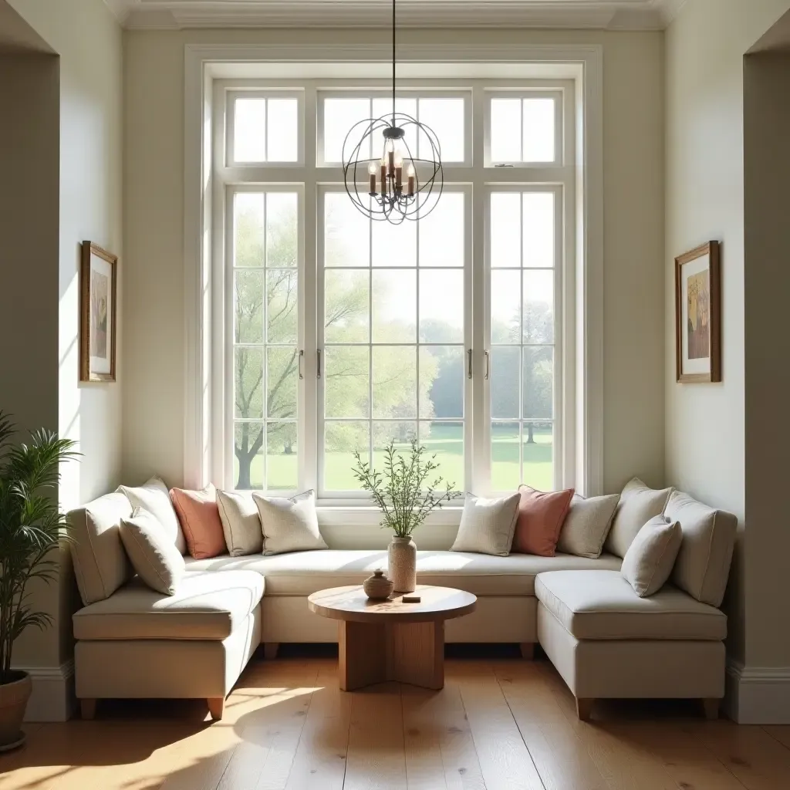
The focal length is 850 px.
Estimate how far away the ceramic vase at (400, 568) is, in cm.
427.3
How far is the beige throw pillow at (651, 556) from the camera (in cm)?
390.6
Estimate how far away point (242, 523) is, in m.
4.941
